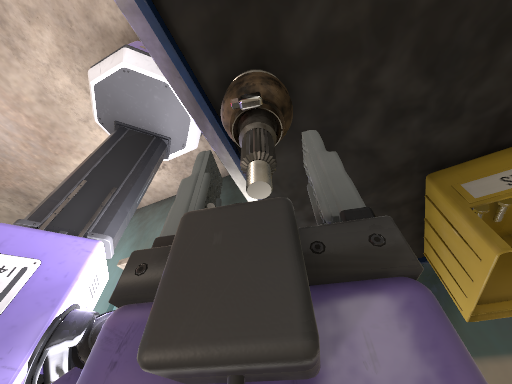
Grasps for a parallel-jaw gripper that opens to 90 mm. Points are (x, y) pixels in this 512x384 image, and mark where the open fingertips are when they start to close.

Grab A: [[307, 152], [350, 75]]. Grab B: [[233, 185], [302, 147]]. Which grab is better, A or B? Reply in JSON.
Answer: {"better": "B", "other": "misses"}

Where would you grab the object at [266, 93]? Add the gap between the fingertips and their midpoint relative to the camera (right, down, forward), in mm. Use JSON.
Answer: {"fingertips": [[224, 152], [291, 149]], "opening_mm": 45, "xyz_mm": [1, -27, 143]}

